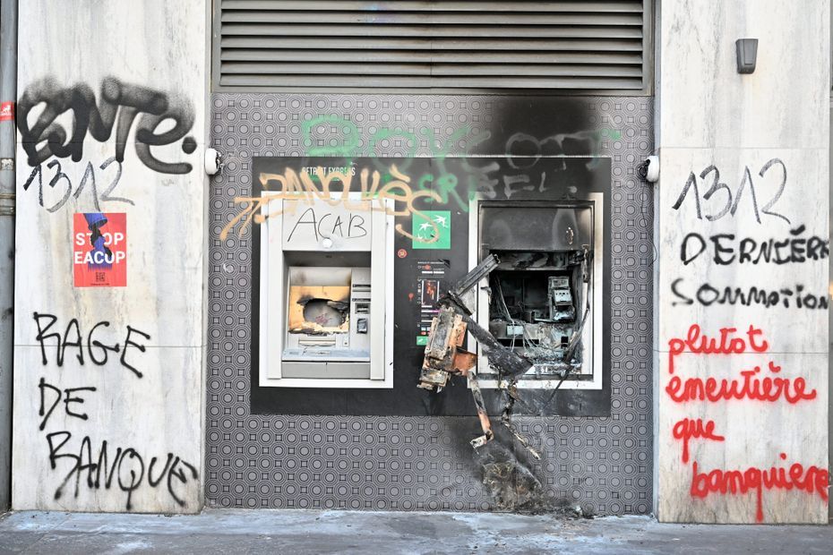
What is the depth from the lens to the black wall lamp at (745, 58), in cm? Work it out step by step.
Edge pixels: (746, 38), (746, 74)
True span parallel to the image plane ≈ 25.8 cm
Span in the image = 74 − 38 = 36 px
Focal length ≈ 790 px
Distance = focal length × true span ÷ span in the image = 790 × 25.8 ÷ 36 = 566.2 cm
